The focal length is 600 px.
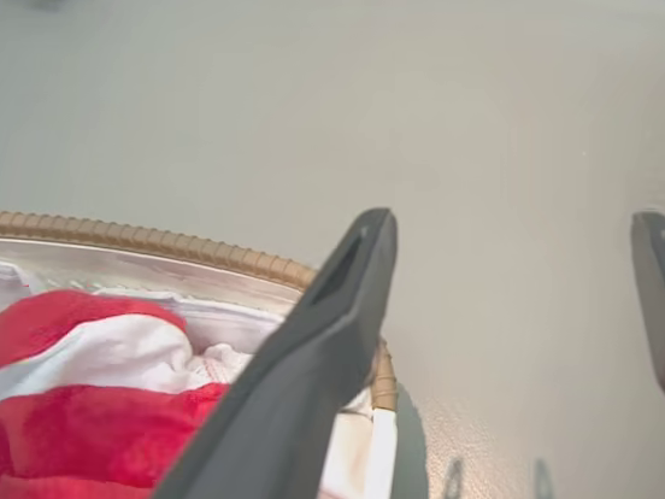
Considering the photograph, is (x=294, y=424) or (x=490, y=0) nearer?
(x=294, y=424)

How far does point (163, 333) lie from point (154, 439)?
0.042 m

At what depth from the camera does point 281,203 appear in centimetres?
46.6

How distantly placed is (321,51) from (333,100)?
0.191 ft

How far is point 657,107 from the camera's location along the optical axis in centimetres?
44.2

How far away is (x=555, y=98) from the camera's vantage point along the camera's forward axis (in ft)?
1.516

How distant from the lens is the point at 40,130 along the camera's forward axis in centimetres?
53.7

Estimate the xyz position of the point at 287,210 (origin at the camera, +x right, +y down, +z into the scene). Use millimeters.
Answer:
(-31, -29, 462)

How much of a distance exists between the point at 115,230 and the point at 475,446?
0.763 ft

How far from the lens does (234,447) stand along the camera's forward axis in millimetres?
72

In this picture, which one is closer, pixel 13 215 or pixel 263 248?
pixel 13 215

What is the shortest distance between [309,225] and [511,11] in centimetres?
27.5

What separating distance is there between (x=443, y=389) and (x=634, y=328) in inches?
5.27

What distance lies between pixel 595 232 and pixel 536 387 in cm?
12.2

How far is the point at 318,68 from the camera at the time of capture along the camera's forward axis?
1.697 ft

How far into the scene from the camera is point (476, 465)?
0.363m

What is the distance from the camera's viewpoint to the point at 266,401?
0.252ft

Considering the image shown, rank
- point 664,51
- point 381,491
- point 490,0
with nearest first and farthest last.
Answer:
point 381,491
point 664,51
point 490,0

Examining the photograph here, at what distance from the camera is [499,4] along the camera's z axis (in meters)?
0.519

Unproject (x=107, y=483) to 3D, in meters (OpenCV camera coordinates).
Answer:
(-0.073, 0.079, 0.236)

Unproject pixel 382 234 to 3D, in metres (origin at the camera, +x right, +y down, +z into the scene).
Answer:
(0.008, -0.002, 0.101)

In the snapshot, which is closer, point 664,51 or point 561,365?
point 561,365

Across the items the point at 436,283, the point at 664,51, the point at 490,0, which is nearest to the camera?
the point at 436,283
